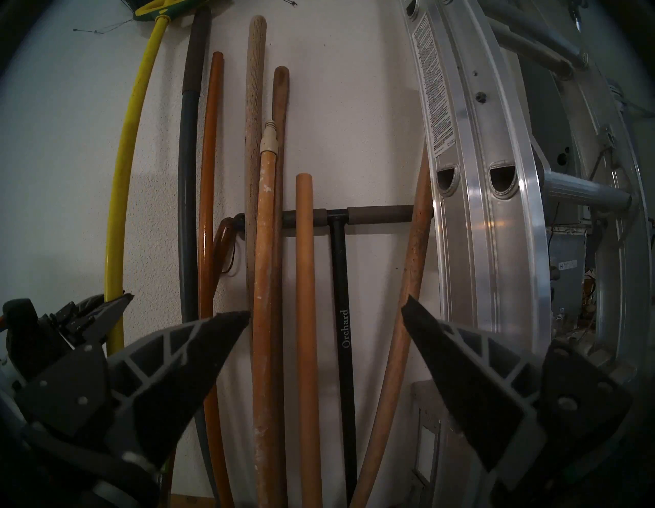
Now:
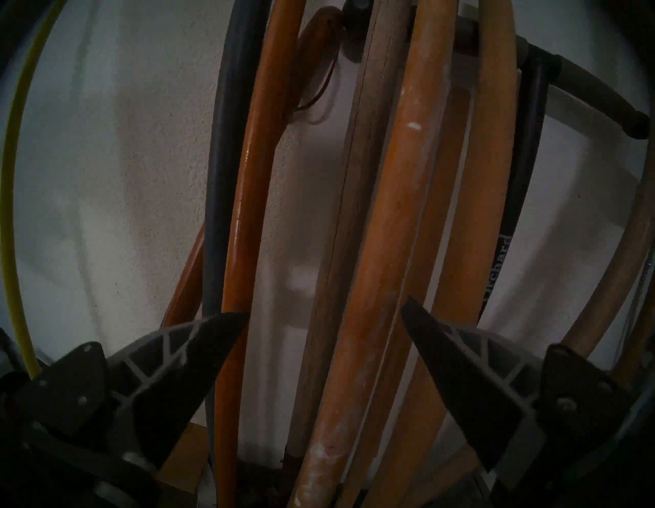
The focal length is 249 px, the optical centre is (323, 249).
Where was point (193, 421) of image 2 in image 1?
[194, 495]
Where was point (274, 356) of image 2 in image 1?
[241, 422]
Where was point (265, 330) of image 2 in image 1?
[230, 405]
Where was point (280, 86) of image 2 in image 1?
[209, 281]
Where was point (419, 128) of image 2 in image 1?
[260, 298]
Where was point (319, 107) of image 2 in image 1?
[232, 267]
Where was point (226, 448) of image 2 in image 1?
[219, 469]
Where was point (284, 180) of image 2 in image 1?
[222, 309]
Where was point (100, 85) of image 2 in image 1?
[93, 267]
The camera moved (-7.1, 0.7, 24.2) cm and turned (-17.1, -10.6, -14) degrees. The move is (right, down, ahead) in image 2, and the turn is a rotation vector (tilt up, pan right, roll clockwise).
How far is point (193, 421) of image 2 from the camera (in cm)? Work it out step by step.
Match in image 1: (194, 495)
Lens distortion: too large to triangulate
Estimated depth ~ 47.4 cm
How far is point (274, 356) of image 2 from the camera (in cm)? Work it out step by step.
Match in image 1: (241, 422)
Lens distortion: too large to triangulate
Estimated depth ~ 37.6 cm
